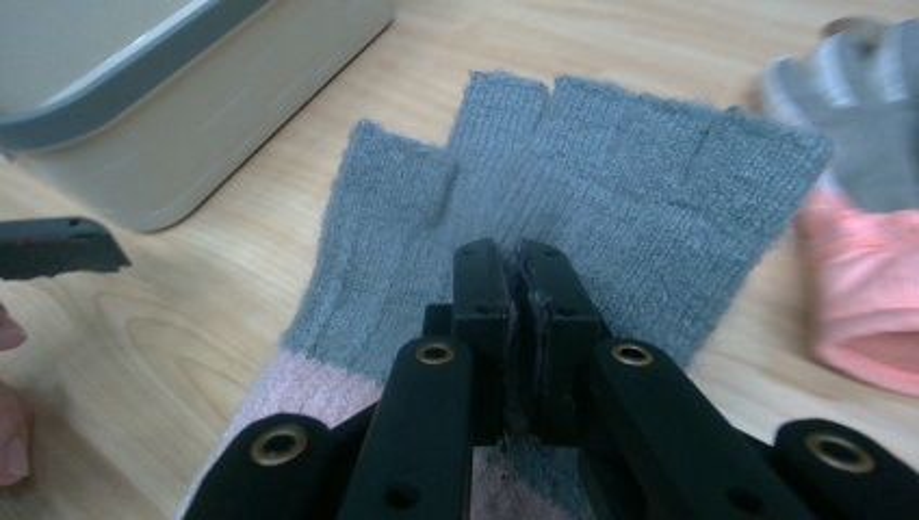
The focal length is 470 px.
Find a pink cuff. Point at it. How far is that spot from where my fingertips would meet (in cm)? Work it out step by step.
Where the fingertips would meet: pixel (495, 287), depth ≈ 11.2 cm
Pink cuff: pixel (863, 243), depth ≈ 18.8 cm
Ahead = object depth - fingertip depth = 18.8 - 11.2 = 7.6 cm
Right of the fingertips ≈ 15.4 cm
Down from the fingertips ≈ -1.3 cm
Straight-line distance = √(ahead² + right² + down²) = √(7.6² + 15.4² + (-1.3)²) = 17.2 cm
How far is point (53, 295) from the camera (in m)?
0.245
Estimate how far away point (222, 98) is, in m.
0.249
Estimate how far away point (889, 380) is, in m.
0.182
